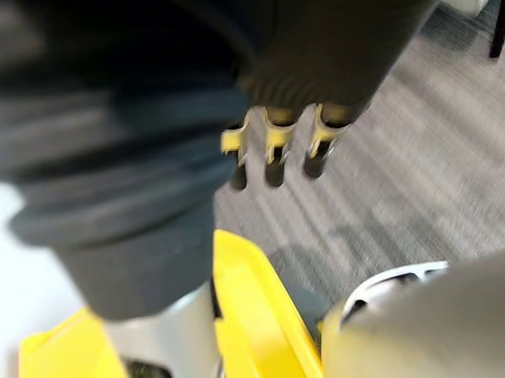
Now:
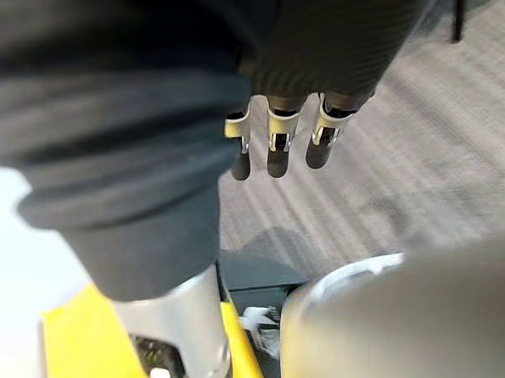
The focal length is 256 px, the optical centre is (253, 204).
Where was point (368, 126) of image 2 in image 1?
[400, 141]
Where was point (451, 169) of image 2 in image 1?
[495, 189]
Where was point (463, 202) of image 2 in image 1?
out of view
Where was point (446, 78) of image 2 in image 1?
[485, 95]
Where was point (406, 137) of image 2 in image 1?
[444, 152]
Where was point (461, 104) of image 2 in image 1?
[502, 123]
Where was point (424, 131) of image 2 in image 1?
[464, 148]
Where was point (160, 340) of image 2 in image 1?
moved
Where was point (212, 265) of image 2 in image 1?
on the gripper
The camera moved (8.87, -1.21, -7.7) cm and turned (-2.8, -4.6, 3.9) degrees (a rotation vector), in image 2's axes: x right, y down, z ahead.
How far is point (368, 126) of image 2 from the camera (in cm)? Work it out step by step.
In image 1: (400, 141)
Lens distortion: small
Corrected for the turn = (400, 141) rotated by (2.8, 4.6, -3.9) degrees = (426, 113)
Disparity in x = 426 - 368 = 58 px
Pixels from centre = 426 - 253 = 173 px
Depth = (focal length · move right - pixels from centre · move ahead) / disparity = (256 · 8.87 - 173 · (-7.7)) / 58 = (2270.72 - (-1332.1)) / 58 = 3602.82 / 58 = 62.1 cm
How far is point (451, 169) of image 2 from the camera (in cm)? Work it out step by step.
In image 1: (495, 189)
Lens distortion: small
Corrected for the turn = (495, 189) rotated by (2.8, 4.6, -3.9) degrees = (537, 156)
Disparity in x = 537 - 451 = 86 px
Pixels from centre = 537 - 253 = 284 px
Depth = (focal length · move right - pixels from centre · move ahead) / disparity = (256 · 8.87 - 284 · (-7.7)) / 86 = (2270.72 - (-2186.8)) / 86 = 4457.52 / 86 = 51.8 cm
